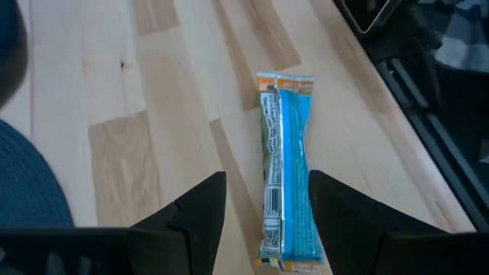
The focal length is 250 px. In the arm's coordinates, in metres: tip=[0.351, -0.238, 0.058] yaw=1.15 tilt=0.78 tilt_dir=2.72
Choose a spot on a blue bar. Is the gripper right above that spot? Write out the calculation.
Blue bar: pixel (289, 173)
Where the gripper would land: (264, 200)
Error right in the picture: about 0.015 m
Error up in the picture: about 0.017 m
Picture right, in the arm's axes = (cos(yaw), sin(yaw)) = (cos(1.15), sin(1.15)) = (0.408, 0.913)
Picture up, in the arm's axes = (-sin(yaw), cos(yaw)) = (-0.913, 0.408)
Move = error right * picture right + error up * picture up = 0.015 * (0.408, 0.913) + 0.017 * (-0.913, 0.408) = (-0.009, 0.021) m
New position = tip + move = (0.351, -0.238) + (-0.009, 0.021) = (0.342, -0.217) m
Distance to move = sqrt((-0.009)^2 + 0.021^2) = 0.023 m
Lined up (within 0.02 m)? 0.023 >= 0.02, so no
